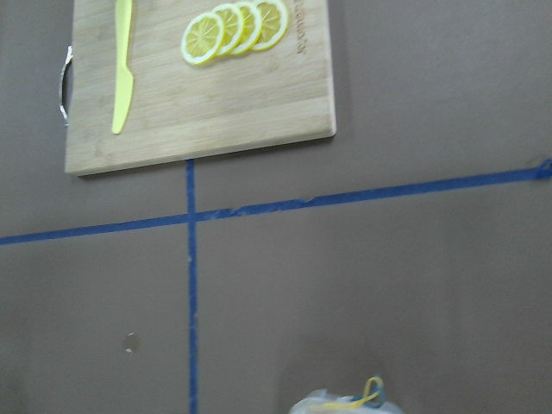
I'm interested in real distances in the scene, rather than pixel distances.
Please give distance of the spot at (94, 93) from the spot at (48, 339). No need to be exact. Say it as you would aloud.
Thirty centimetres.
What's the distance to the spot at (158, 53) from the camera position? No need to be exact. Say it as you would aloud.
Forty-seven centimetres.
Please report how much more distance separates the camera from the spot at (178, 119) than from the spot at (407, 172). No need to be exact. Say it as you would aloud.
Seven centimetres.
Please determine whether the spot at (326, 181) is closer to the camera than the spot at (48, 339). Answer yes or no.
Yes.
